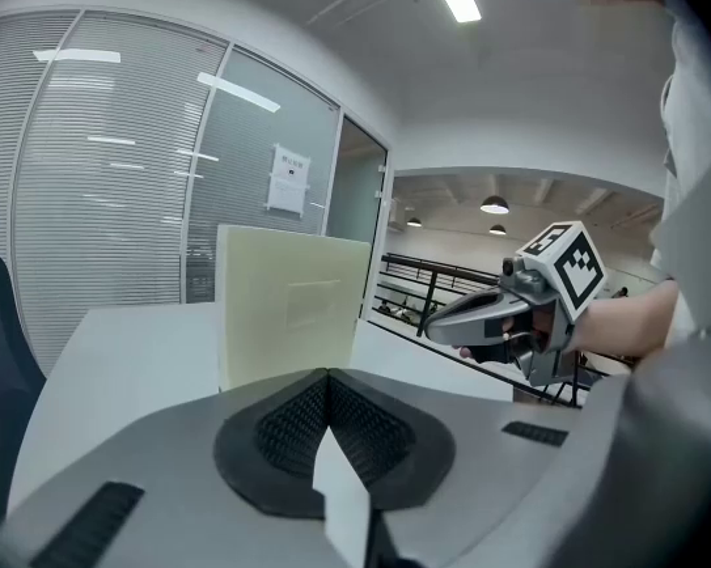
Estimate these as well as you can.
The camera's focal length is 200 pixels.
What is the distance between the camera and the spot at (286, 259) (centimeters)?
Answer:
roughly 21.8 cm
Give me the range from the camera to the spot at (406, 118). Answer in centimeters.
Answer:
roughly 217.5 cm
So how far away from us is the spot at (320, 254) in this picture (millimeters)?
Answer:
roughly 257 mm
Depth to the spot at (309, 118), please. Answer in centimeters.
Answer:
roughly 127.5 cm
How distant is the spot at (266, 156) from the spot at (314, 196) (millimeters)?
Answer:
roughly 515 mm
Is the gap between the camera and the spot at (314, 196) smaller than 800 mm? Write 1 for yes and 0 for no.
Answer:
0
